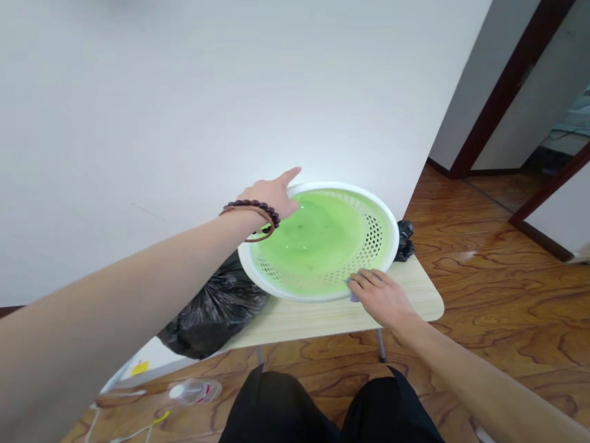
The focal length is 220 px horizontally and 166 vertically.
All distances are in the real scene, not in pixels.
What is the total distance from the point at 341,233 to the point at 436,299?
0.336 metres

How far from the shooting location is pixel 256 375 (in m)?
0.415

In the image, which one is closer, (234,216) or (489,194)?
(234,216)

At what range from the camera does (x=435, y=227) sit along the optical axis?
1301 millimetres

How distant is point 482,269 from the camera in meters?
0.992

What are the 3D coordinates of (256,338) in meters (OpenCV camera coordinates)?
(-0.075, 0.309, 0.455)

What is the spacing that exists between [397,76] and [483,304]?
1238 millimetres

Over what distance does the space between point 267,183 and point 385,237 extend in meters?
0.254

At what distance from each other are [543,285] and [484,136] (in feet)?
4.797

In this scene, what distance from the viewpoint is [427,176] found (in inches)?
73.21

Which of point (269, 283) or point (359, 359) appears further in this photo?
point (359, 359)

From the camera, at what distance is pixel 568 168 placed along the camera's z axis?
2.881ft

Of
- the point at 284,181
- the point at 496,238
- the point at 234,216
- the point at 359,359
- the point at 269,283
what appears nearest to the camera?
the point at 234,216

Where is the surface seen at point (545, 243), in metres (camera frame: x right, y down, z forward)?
(1.548, 0.186, 1.073)

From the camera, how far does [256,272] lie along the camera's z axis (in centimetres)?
35.7

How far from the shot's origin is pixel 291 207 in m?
0.310

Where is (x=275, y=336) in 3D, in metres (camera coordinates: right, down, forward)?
(-0.037, 0.310, 0.454)

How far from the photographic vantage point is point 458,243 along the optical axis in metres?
1.161

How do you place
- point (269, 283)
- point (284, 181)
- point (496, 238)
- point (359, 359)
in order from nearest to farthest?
1. point (284, 181)
2. point (269, 283)
3. point (359, 359)
4. point (496, 238)

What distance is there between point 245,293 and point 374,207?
0.348 metres

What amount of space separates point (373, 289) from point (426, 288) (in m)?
0.265

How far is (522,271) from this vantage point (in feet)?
3.168
